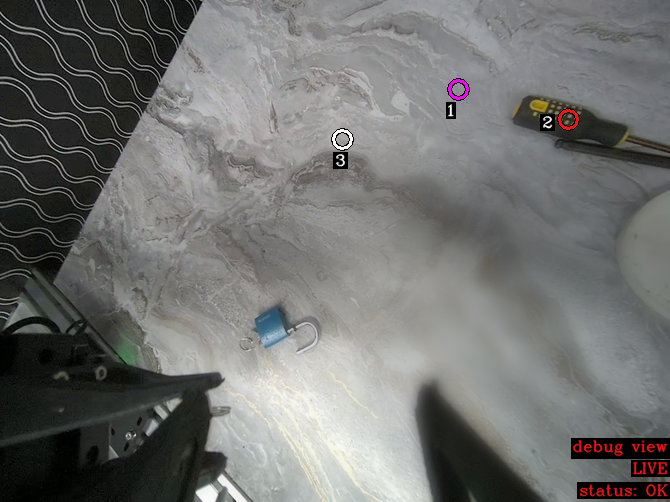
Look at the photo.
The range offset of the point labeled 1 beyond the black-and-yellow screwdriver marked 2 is 6.2 centimeters.
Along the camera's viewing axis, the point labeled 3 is 38.1 centimeters out.
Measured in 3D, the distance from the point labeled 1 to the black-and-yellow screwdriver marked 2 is 11.7 centimeters.
